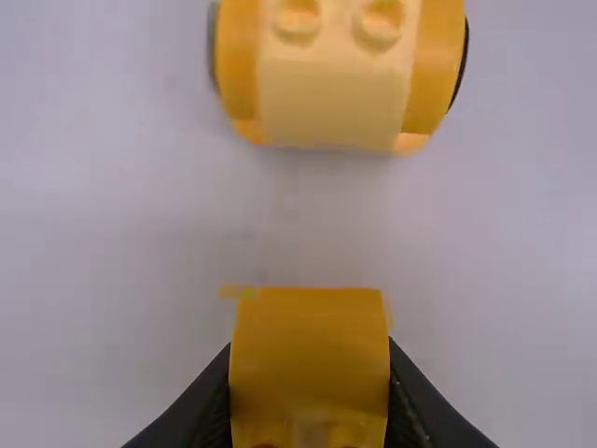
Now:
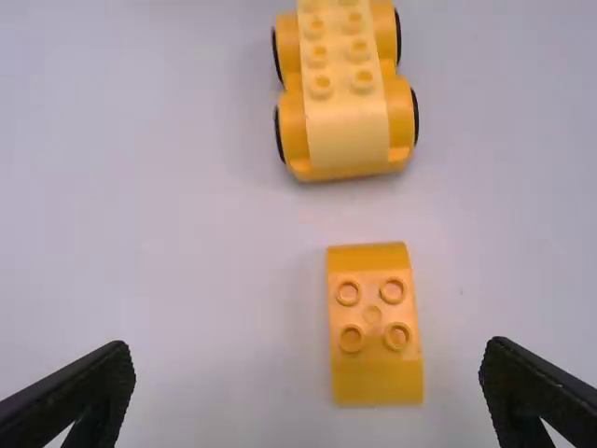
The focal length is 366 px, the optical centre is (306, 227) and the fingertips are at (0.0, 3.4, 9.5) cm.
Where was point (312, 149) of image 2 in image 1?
[264, 114]
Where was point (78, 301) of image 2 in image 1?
out of view
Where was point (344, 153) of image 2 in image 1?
[319, 127]
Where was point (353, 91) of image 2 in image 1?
[354, 37]
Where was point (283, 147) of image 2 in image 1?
[219, 79]
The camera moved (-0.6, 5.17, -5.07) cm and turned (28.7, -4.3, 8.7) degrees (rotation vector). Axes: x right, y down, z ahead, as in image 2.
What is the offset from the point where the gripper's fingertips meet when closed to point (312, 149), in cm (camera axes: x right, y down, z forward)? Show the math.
Same point in image 1: (264, 114)
Lens distortion: small
Corrected for the turn = (264, 114) rotated by (-28.7, 4.3, -8.7) degrees = (291, 307)
Parallax in y = 307 − 149 = 158 px
Pixels from centre = 307 − 227 = 80 px
Depth = (focal length × move down − pixels from centre × move ahead) / parallax = (366 × 5.17 − 80 × (-5.07)) / 158 = (1892.22 − (-405.6)) / 158 = 2297.82 / 158 = 14.5 cm
Right of the camera = (x − centre x) × depth / focal length = (312 − 306) × 14.5 / 366 = 0.2 cm
Down from the camera = (y − centre y) × depth / focal length = (149 − 227) × 14.5 / 366 = -3.1 cm
Offset = (right, down, depth) − fingertips = (0.2, -3.1, 14.5) − (0.0, 3.4, 9.5) = (0.2, -6.5, 5.0) cm
Between the fingers? no
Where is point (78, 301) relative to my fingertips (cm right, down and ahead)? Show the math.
Same point in image 1: out of view, so can't triangulate
Estimated depth ≈ 16.9 cm
Right of the camera ≈ -10.7 cm
Down from the camera ≈ 3.4 cm
Offset = (right, down, depth) − fingertips = (-10.7, 3.4, 16.9) − (0.0, 3.4, 9.5) = (-10.7, 0.0, 7.4) cm
Between the fingers? no
